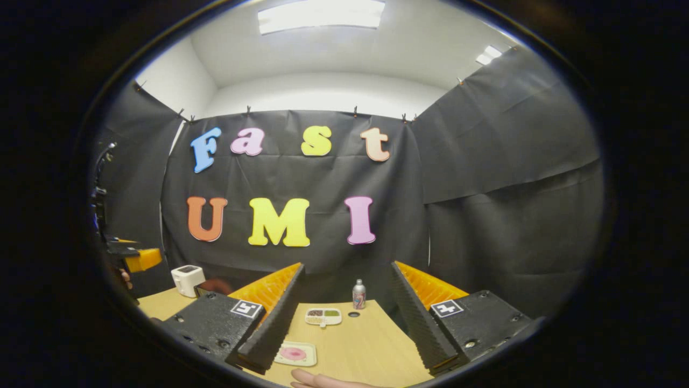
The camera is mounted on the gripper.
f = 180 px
### Where along the depth axis is the spot at pixel (384, 297), counting from the camera? Roughly is fine.
88 centimetres.

### Who's farther from the camera here, the spot at pixel (426, 90) or the spot at pixel (480, 227)?
The spot at pixel (426, 90).

### Please report the distance between the lens and the spot at pixel (420, 219). Roughly is fine.
98 centimetres.

